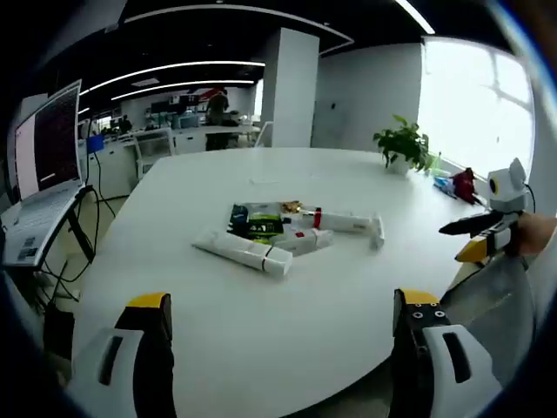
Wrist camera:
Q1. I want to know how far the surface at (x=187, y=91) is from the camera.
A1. around 4.378 m

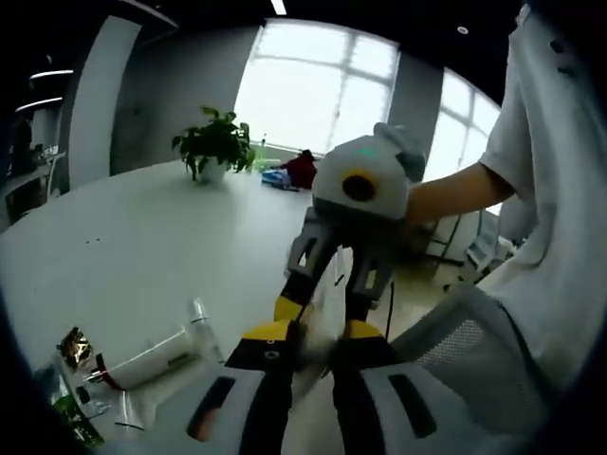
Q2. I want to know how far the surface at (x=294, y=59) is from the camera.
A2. around 1.753 m

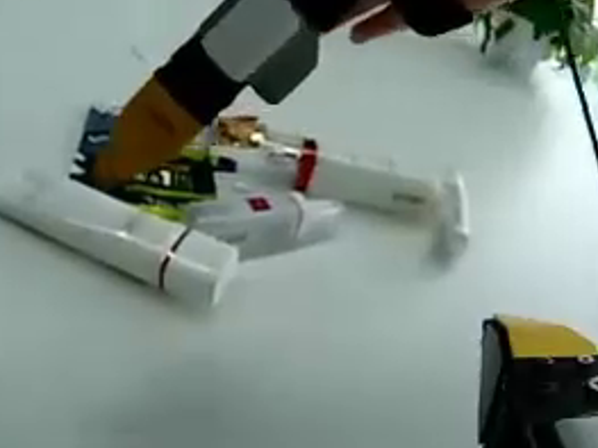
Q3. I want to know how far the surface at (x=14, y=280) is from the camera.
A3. around 0.252 m

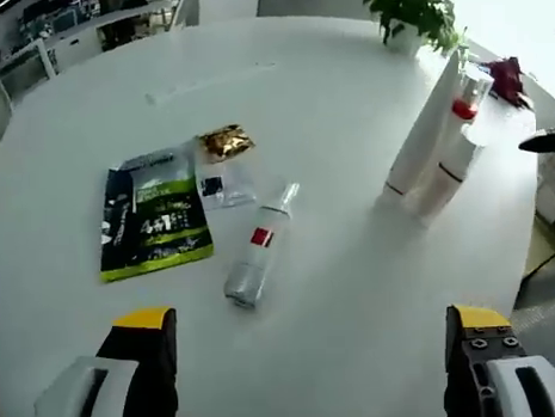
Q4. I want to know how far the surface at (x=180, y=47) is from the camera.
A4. around 0.575 m

